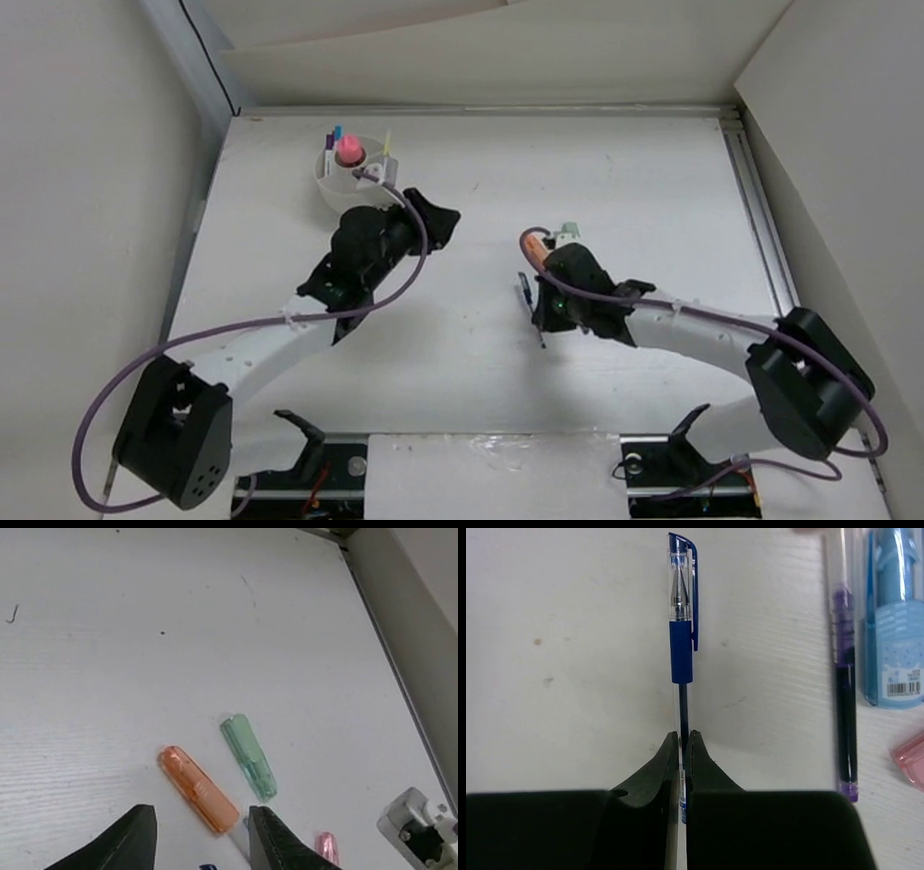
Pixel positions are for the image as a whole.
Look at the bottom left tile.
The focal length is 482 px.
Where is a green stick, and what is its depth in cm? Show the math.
Pixel: (249, 756)
Edge pixels: (229, 716), (271, 798)
Size in the image = sqrt((271 - 229)^2 + (798 - 716)^2) = 92 px
True size: about 8.5 cm
Depth = focal length * true size / size in the image = 482 * 8.5 / 92 = 44.5 cm
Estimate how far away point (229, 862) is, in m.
0.400
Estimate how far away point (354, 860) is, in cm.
50.0
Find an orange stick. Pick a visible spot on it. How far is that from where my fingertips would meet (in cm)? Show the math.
Where the fingertips would meet: at (200, 814), depth: about 14.9 cm
Orange stick: at (198, 789), depth: about 39.2 cm
Forward = object depth - fingertip depth = 39.2 - 14.9 = 24.3 cm
Right of the fingertips: about -1.1 cm
Down from the fingertips: about 0.7 cm
Total distance = sqrt(forward^2 + right^2 + down^2) = sqrt(24.3^2 + (-1.1)^2 + 0.7^2) = 24.3 cm
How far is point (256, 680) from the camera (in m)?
0.507
